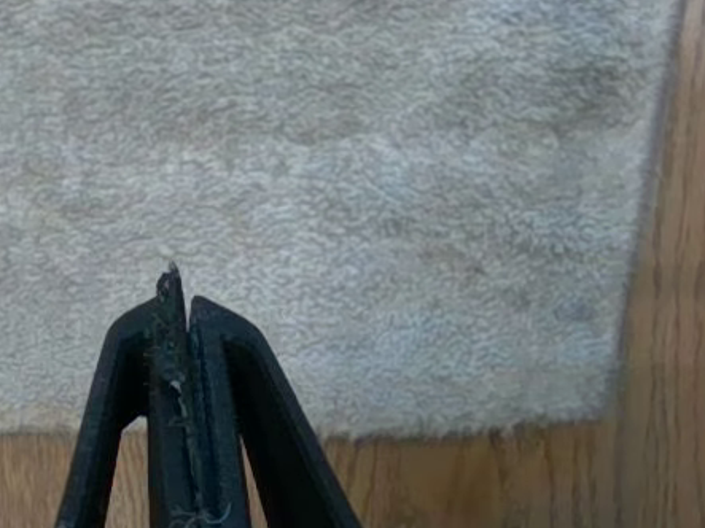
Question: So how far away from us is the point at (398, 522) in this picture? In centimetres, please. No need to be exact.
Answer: 52 cm

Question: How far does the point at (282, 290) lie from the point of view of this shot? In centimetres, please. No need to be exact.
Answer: 46 cm

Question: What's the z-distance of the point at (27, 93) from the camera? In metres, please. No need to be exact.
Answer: 0.42 m

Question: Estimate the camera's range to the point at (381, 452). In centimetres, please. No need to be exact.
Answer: 51 cm

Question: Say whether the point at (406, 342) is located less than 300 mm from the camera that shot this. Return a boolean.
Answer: false

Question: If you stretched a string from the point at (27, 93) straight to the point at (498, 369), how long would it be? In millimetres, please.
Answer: 239 mm

